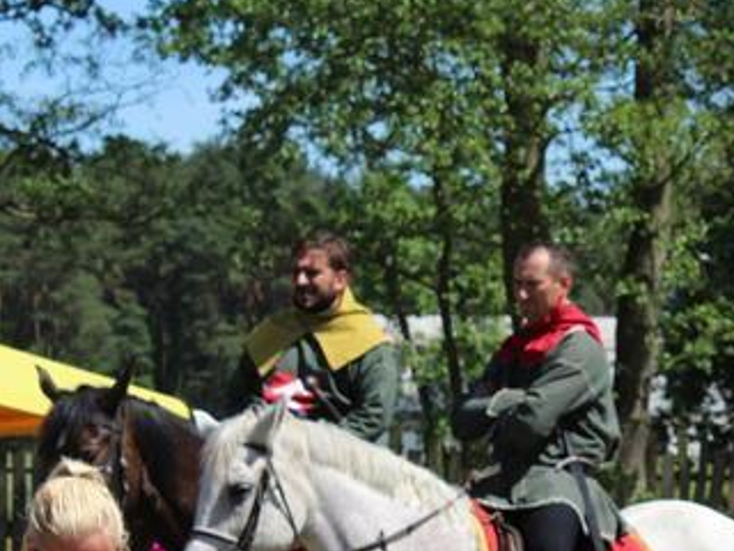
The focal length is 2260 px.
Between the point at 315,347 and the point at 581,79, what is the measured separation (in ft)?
33.0

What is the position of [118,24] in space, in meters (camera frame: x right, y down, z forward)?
(-2.50, -2.52, 23.14)

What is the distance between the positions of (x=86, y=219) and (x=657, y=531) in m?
13.8

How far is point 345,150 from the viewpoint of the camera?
66.8 feet

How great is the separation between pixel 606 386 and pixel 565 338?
31 cm

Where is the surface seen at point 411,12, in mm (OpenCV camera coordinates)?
(385, -2232, 19391)

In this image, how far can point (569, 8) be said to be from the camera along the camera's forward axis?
19735 millimetres

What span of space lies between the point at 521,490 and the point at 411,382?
64.7ft

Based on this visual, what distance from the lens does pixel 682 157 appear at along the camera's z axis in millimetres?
20309

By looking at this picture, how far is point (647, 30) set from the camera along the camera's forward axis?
20.8 metres

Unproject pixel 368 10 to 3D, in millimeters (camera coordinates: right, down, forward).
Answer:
(15, -2242, 19335)

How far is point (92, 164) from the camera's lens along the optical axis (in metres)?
23.7

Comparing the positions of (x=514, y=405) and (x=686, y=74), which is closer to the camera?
(x=514, y=405)

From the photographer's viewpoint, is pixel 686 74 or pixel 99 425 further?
pixel 686 74

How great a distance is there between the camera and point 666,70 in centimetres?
2067

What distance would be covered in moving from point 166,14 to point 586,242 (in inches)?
179

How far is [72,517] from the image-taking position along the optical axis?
479 cm

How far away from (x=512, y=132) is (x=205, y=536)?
38.2 feet

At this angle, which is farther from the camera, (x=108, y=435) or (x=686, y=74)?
(x=686, y=74)

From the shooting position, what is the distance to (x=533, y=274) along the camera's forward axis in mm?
9130

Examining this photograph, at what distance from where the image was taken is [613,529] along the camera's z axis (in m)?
9.66
